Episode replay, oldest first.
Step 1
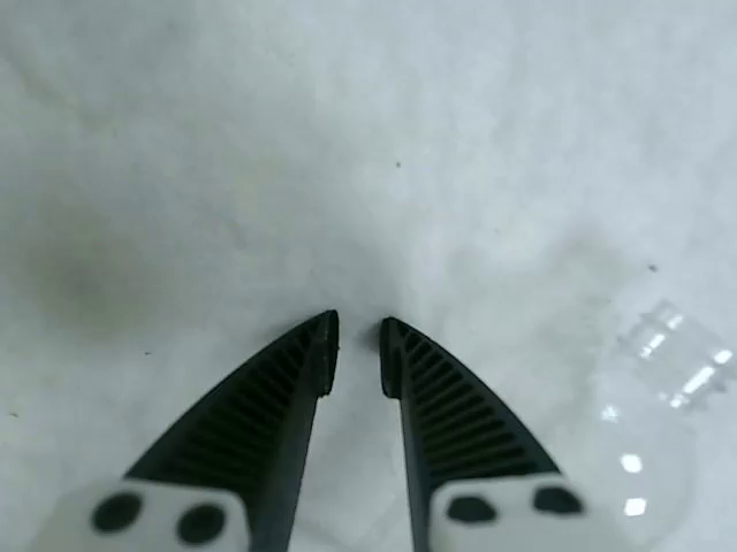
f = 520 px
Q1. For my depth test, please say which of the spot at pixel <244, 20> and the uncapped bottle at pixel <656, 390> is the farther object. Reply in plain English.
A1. The uncapped bottle at pixel <656, 390>, I'd say.

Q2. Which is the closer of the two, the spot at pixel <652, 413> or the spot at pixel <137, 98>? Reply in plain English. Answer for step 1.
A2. The spot at pixel <137, 98> is nearer the lens.

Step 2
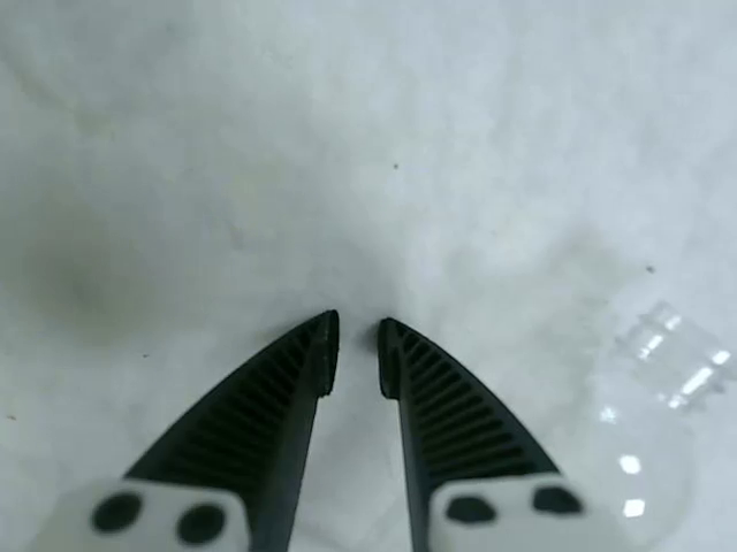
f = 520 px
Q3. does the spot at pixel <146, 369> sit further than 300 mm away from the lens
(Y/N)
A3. N

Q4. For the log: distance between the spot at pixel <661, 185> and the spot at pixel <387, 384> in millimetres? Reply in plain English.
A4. The distance is about 77 mm.

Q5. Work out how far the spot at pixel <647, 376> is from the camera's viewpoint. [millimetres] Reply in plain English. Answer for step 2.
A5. Roughly 137 mm.

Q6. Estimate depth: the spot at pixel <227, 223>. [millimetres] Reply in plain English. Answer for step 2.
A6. It's 122 mm away.

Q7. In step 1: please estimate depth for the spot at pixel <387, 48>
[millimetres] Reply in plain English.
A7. About 110 mm.

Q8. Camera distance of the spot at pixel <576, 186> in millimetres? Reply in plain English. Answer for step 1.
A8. That's 119 mm.

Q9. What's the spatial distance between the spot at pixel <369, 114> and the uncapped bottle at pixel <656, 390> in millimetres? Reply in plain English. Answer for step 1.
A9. About 103 mm, straight-line.

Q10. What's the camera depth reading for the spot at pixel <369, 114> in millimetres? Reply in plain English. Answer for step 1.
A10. Around 114 mm.

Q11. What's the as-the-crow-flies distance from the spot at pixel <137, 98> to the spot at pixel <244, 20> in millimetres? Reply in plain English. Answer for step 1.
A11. Straight line: 28 mm.

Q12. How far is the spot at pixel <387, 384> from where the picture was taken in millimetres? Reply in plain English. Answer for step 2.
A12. 118 mm or so.

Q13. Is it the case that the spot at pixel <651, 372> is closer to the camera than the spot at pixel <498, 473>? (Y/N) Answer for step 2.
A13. N

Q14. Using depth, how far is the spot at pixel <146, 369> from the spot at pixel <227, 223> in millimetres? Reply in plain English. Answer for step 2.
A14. Approximately 46 mm.

